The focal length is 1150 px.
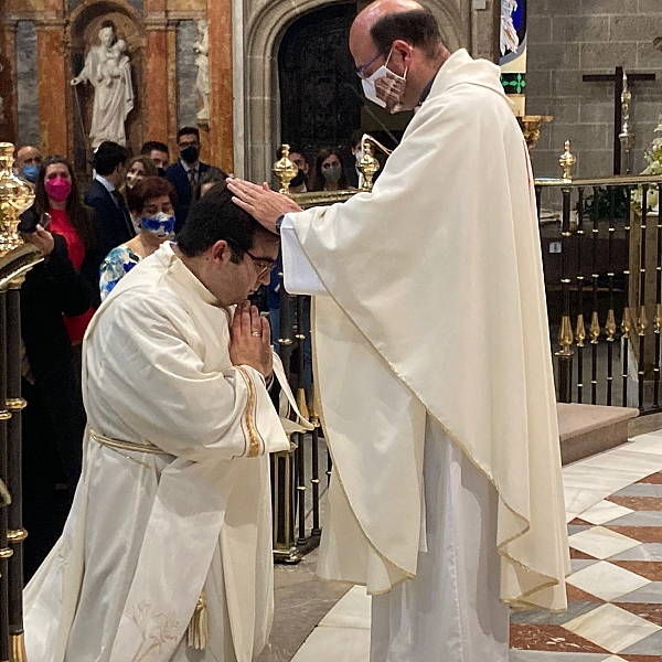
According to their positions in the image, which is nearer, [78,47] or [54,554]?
[54,554]

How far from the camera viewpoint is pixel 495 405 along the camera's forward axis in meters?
2.85

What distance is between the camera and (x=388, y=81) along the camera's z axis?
2947 mm

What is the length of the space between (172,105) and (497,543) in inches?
428

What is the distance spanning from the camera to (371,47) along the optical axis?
2934mm

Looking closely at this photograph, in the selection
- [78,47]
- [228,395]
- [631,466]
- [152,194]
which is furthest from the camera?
[78,47]

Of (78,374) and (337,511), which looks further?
(78,374)

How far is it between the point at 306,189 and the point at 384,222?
5915 millimetres

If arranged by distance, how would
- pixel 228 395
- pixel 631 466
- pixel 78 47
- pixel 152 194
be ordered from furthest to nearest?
pixel 78 47, pixel 631 466, pixel 152 194, pixel 228 395

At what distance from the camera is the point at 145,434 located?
9.20 ft

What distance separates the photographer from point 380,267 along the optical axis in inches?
111

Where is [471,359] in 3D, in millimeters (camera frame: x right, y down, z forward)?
(346, 69, 2818)

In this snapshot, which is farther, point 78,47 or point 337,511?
point 78,47

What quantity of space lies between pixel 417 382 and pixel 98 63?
37.0 feet

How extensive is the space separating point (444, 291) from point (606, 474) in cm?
284

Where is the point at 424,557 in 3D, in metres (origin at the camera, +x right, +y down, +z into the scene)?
(0.24, 0.58, 2.91)

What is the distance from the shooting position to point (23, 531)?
2.41 meters

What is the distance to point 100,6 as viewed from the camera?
13.2 meters

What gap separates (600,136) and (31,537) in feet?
36.7

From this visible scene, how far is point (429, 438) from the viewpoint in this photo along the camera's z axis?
9.59 feet

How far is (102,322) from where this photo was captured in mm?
2852

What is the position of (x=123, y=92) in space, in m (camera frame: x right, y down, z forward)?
(-2.38, -2.73, 13.13)

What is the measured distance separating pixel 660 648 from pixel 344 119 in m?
10.4
